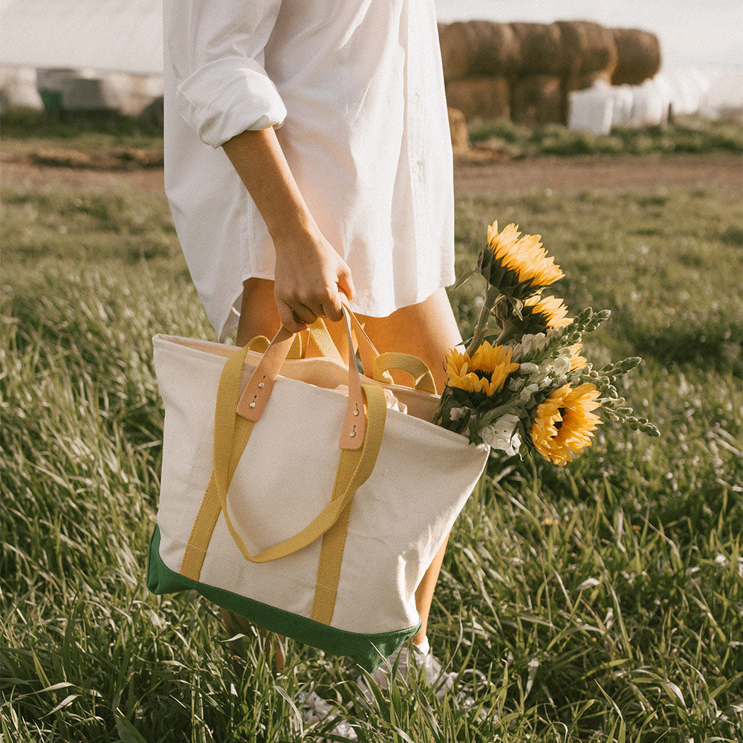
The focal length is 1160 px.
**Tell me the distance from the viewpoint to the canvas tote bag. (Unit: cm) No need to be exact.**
153

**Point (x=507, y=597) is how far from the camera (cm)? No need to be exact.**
203

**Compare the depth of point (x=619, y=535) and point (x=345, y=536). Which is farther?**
point (x=619, y=535)

